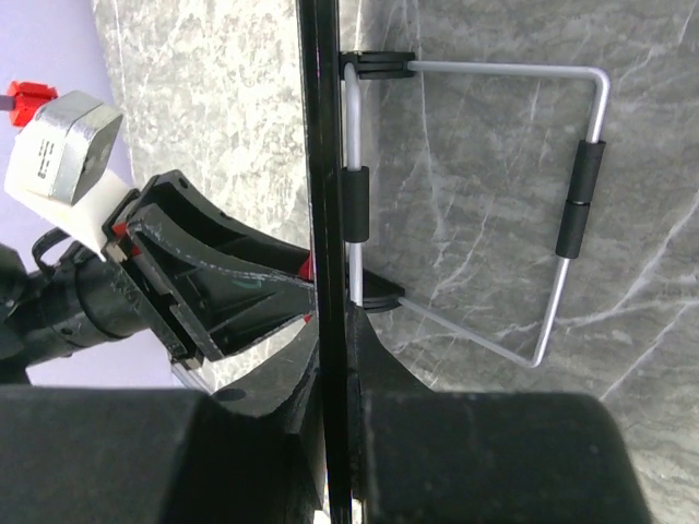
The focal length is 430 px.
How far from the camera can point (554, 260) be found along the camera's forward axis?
21.4cm

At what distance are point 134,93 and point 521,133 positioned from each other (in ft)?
1.767

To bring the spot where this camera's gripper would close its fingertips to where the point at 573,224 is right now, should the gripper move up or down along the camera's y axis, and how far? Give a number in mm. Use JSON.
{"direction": "up", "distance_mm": 35}

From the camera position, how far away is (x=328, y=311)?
8.8 centimetres

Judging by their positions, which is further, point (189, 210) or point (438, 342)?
point (438, 342)

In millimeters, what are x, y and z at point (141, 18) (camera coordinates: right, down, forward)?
(-243, -271, 475)

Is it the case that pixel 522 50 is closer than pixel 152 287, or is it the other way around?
pixel 522 50

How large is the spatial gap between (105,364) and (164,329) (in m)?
0.672

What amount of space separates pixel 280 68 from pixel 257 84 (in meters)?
0.037

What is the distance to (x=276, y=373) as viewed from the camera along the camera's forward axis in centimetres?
8.5

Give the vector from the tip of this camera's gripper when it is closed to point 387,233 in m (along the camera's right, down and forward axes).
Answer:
(0.025, -0.037, 0.146)

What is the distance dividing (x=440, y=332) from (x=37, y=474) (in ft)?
0.893

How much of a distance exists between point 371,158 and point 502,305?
0.125 m

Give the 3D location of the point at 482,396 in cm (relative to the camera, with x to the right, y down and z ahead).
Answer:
(1.0, 1.1, 3.3)

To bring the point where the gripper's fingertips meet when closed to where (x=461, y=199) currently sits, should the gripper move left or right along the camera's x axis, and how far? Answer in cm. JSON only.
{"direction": "right", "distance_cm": 6.4}

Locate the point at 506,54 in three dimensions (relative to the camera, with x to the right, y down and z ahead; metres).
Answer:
(0.069, -0.097, 0.200)

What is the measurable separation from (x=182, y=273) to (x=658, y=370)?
9.48 inches

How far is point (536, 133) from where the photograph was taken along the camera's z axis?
20.1 cm

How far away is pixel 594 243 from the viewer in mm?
197

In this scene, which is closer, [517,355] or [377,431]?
[377,431]

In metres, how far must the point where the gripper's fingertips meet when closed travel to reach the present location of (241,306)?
0.125

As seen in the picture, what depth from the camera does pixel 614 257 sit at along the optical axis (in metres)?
0.193

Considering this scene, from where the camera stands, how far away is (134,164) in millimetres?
652

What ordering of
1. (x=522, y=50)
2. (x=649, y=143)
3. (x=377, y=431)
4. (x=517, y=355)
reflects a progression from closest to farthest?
(x=377, y=431)
(x=649, y=143)
(x=522, y=50)
(x=517, y=355)

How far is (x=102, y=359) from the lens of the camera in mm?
781

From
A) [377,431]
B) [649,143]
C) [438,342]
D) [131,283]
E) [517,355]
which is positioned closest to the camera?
[377,431]

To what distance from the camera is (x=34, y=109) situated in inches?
7.46
